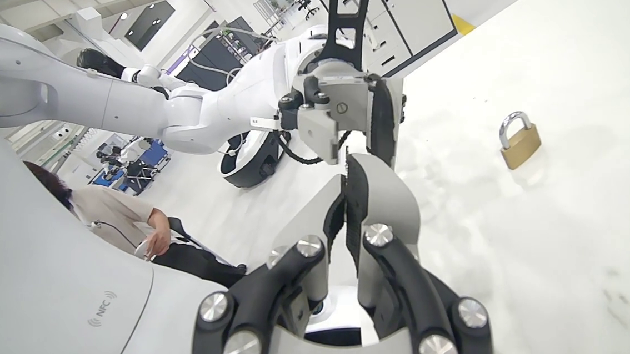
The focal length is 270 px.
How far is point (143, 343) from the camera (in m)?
0.286
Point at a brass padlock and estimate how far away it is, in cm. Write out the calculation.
Position in the image: (525, 142)
Opposite edges: (501, 152), (533, 124)
Span in pixels = sqrt((533 - 501)^2 + (152 - 124)^2) = 43 px
True span: about 4.3 cm
Distance = focal length * true span / span in pixels = 270 * 4.3 / 43 = 27.0 cm
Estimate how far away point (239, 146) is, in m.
2.342
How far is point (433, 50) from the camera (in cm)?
201.8
